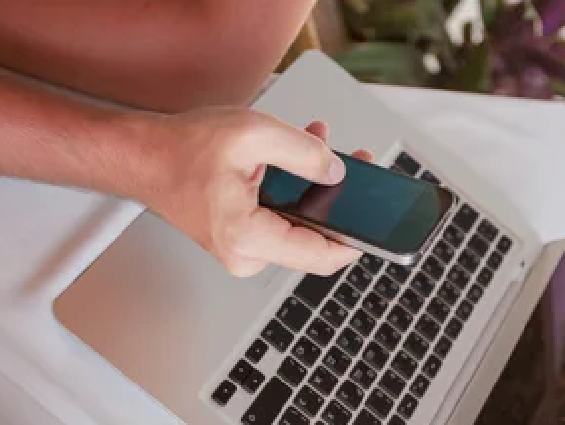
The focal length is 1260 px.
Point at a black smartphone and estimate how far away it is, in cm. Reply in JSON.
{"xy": [364, 208], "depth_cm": 65.0}
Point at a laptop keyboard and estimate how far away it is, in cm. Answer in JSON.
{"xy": [364, 350], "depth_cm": 72.2}
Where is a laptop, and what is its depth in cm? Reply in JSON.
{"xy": [488, 362], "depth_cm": 74.3}
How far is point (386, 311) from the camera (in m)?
0.74
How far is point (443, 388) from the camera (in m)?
0.74
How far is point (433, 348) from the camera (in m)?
0.75
